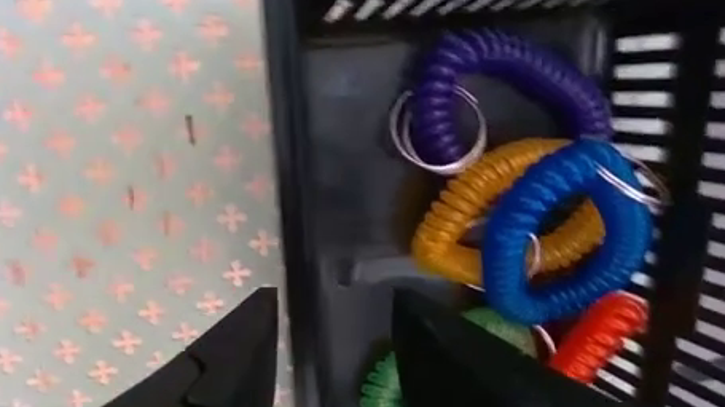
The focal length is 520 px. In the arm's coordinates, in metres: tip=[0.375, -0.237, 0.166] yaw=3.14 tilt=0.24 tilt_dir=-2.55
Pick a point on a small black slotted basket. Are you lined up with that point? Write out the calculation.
Small black slotted basket: at (477, 233)
Going straight down, the gripper lands at: (299, 258)
Gap right in the picture ≈ 0.044 m
Gap up in the picture ≈ 0.008 m
Picture right, in the arm's axes = (cos(yaw), sin(yaw)) = (cos(3.14), sin(3.14)) = (-1.000, 0.002)
Picture up, in the arm's axes = (-sin(yaw), cos(yaw)) = (-0.002, -1.000)
Move = gap right × picture right + gap up × picture up = 0.044 × (-1.000, 0.002) + 0.008 × (-0.002, -1.000) = (-0.044, -0.008) m
Target = tip + move = (0.375, -0.237) + (-0.044, -0.008) = (0.331, -0.245) m
Distance to move = √((-0.044)² + (-0.008)²) = 0.045 m
Lined up (within 0.02 m)? 0.045 ≥ 0.02, so no
